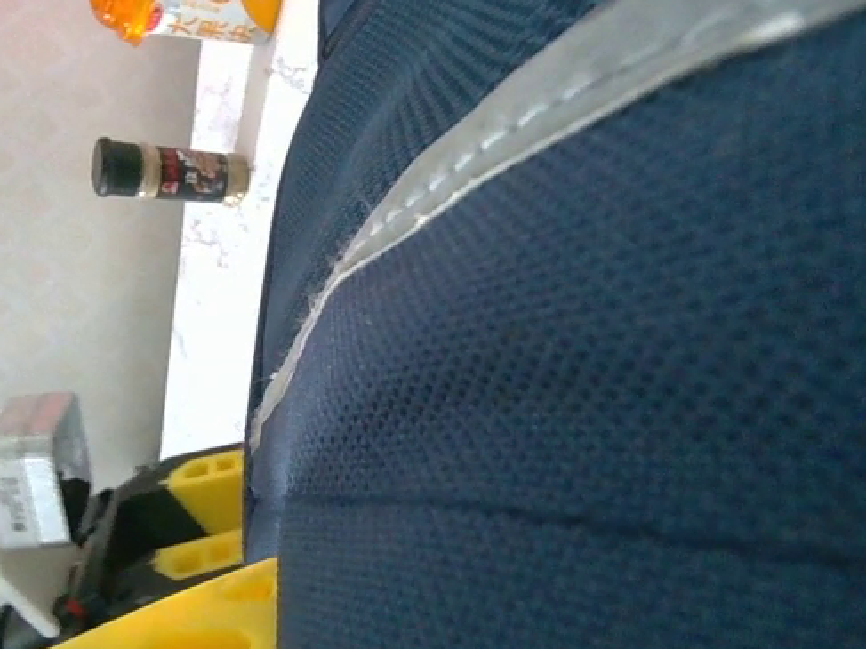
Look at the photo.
<question>Grasp planning: width of the dark-capped spice jar at pixel (130, 169)? Report lengths in cm. Digits only.</question>
<answer>3.5</answer>
<question>Looking at this picture, how long is the dark-capped spice jar at pixel (130, 169)? Report lengths in cm. Digits only.</question>
<answer>11.0</answer>
<question>How much distance separates the camera from the dark-capped spice jar at pixel (130, 169)? Report lengths in cm. Digits only.</question>
<answer>47.7</answer>
